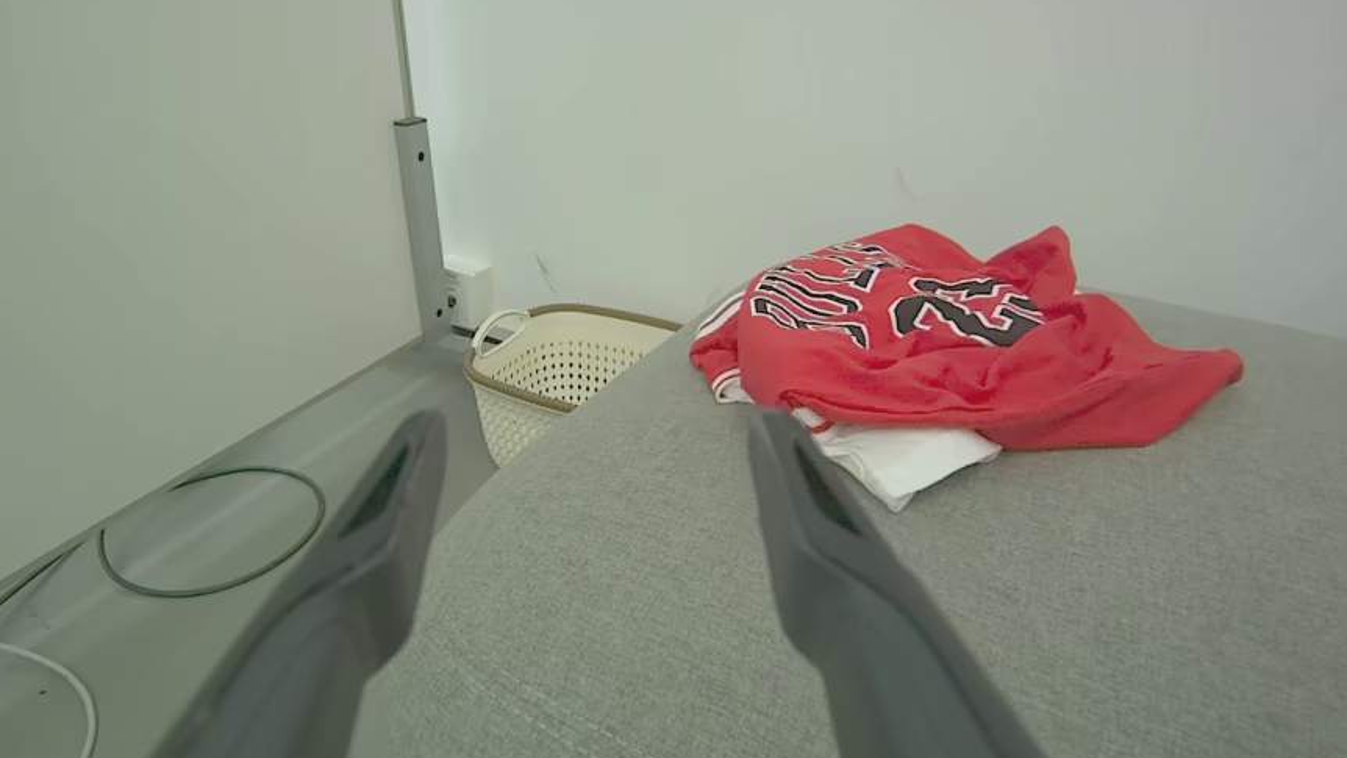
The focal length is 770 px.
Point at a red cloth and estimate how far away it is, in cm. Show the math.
Location: (896, 330)
Endpoints: (701, 331), (1152, 341)
Size in the image = √((1152 - 701)² + (341 - 331)²) = 451 px
Real size ≈ 21.4 cm
Depth = focal length · real size / size in the image = 770 · 21.4 / 451 = 36.5 cm
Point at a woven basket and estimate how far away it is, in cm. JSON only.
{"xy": [583, 346], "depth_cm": 96.6}
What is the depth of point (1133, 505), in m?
0.287
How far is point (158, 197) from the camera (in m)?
0.713
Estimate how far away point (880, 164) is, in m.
0.719
